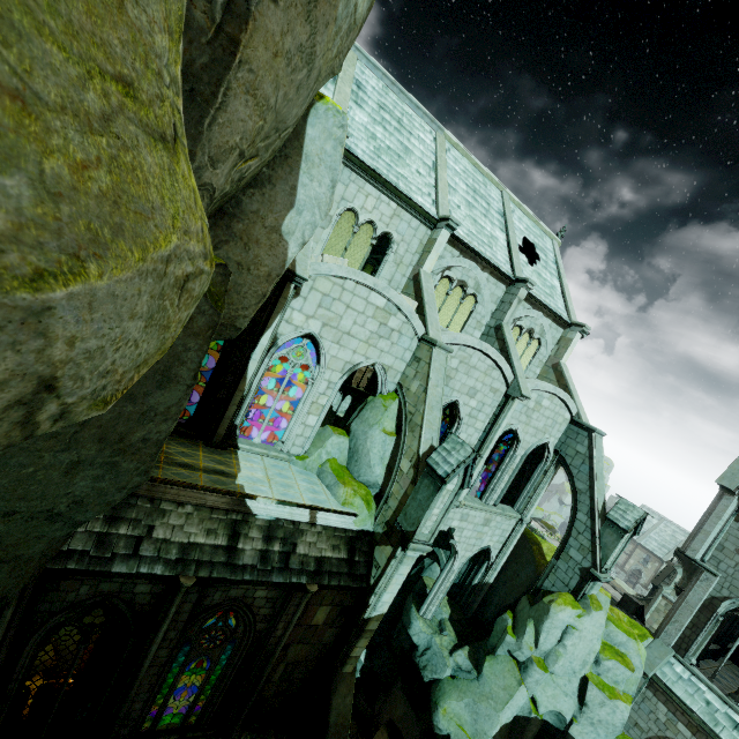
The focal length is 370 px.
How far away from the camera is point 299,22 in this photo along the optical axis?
5.27m

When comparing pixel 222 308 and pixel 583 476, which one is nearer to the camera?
pixel 222 308

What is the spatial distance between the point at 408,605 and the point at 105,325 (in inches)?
995

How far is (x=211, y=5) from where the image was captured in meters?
4.29

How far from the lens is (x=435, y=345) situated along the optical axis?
1373 cm

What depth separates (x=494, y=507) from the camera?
20.1 m

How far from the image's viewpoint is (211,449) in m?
12.0

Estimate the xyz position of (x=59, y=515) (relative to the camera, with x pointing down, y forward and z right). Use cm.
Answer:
(213, 540, -453)

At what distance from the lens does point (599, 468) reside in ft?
62.5

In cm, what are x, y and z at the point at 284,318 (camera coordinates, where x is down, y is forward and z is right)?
(-170, 1225, -281)

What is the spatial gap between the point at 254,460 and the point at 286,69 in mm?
10839

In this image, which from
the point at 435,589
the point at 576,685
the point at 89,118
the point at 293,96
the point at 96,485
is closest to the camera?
the point at 89,118

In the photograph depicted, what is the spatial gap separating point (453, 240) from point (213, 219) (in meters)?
13.7

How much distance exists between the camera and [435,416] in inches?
518

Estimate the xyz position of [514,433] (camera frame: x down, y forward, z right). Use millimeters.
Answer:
(3325, 19172, 7519)

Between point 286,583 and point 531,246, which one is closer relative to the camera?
point 286,583

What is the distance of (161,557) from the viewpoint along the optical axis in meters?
9.13

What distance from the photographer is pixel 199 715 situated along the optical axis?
11211mm

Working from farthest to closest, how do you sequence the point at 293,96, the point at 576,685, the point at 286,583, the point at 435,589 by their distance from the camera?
the point at 435,589, the point at 576,685, the point at 286,583, the point at 293,96

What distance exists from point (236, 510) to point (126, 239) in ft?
35.7

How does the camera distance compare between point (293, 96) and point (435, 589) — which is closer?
point (293, 96)

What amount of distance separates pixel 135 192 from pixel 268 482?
465 inches

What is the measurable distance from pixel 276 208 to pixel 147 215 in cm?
680
